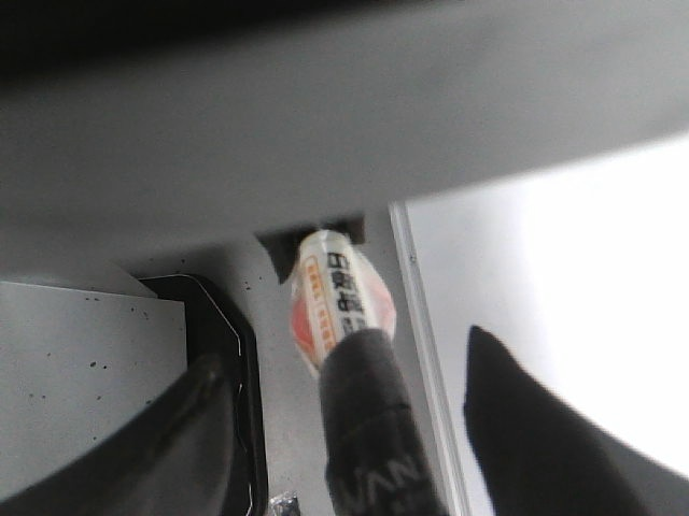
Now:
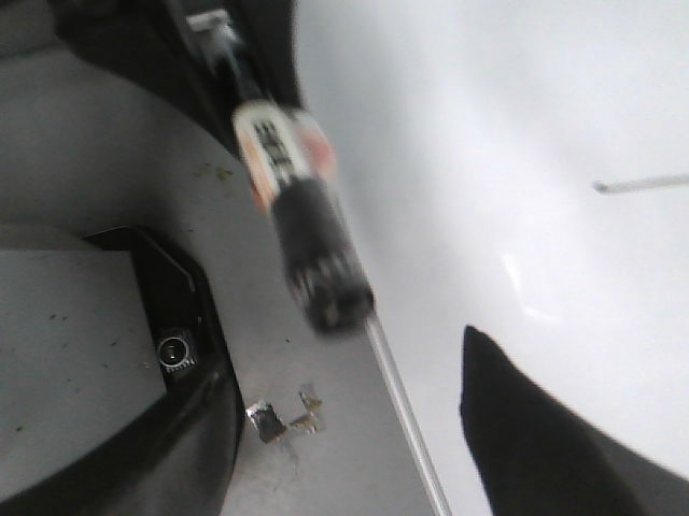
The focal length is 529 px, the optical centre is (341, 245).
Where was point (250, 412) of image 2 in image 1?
[273, 502]
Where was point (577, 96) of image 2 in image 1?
out of view
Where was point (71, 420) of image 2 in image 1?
hidden
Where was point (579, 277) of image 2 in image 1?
out of view
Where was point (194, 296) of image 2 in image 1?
[239, 361]
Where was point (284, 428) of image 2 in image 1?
out of view
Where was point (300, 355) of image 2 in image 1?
hidden
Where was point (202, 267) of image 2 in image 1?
[253, 330]
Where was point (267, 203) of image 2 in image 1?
moved
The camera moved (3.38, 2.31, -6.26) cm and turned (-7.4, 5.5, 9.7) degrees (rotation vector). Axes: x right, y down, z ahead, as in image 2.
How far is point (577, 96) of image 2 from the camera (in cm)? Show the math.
Same point in image 1: out of view, so can't triangulate
Depth ≈ 28.4 cm
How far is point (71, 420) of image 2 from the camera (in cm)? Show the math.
Same point in image 1: hidden, so can't triangulate
Depth ≈ 63.0 cm
